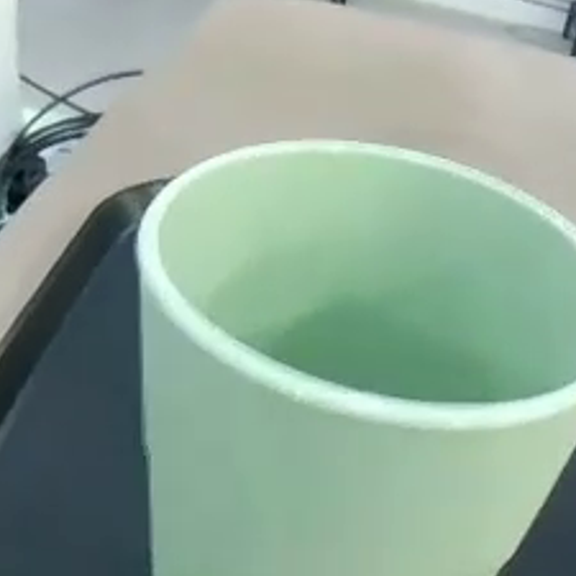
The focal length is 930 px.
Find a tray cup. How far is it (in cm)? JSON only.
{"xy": [387, 339], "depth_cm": 21.3}
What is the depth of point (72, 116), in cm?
77.1
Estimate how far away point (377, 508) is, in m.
0.141
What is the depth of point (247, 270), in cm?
19.4
